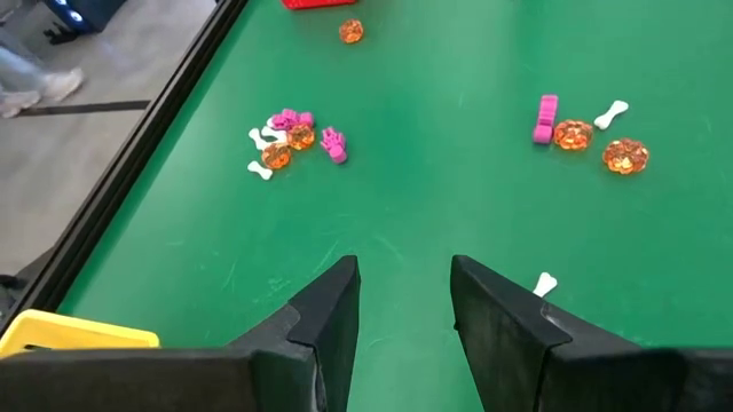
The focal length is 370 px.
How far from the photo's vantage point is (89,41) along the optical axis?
238.8 centimetres

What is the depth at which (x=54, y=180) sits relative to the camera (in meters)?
1.69

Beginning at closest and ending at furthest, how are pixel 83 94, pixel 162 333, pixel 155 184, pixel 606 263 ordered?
pixel 606 263, pixel 162 333, pixel 155 184, pixel 83 94

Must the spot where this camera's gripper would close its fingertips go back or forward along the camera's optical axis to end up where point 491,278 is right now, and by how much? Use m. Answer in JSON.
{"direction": "back", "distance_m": 0.022}

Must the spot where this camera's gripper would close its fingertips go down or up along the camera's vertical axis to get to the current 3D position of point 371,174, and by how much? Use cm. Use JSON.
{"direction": "up", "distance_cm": 4.5}

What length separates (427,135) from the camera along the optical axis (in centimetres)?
28.6

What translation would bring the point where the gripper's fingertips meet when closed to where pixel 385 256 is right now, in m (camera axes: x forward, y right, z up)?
(0.133, 0.000, -0.012)

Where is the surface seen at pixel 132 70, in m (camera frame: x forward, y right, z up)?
(2.023, -1.310, 0.765)

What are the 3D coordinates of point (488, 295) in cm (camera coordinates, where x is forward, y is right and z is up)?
(7.9, 2.5, -1.8)

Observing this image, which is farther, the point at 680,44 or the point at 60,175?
the point at 60,175

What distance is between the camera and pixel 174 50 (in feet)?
6.56

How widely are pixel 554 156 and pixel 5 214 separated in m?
2.26

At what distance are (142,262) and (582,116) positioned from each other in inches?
13.84

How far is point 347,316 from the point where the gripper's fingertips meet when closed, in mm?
30

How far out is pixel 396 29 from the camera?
36.5 centimetres

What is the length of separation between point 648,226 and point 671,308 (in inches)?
1.85

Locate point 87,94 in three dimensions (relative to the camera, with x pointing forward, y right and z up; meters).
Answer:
(2.024, -1.558, 0.633)

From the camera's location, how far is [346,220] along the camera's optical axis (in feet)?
0.87

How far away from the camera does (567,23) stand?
1.007 feet

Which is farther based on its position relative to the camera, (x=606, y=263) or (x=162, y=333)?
(x=162, y=333)

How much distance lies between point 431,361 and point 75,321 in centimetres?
20.2

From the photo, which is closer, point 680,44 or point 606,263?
point 606,263

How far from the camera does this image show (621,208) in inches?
8.54

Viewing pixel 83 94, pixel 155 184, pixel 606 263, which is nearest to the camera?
pixel 606 263

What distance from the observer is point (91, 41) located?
2382mm

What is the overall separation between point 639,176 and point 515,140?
0.08m

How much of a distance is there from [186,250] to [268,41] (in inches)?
10.13
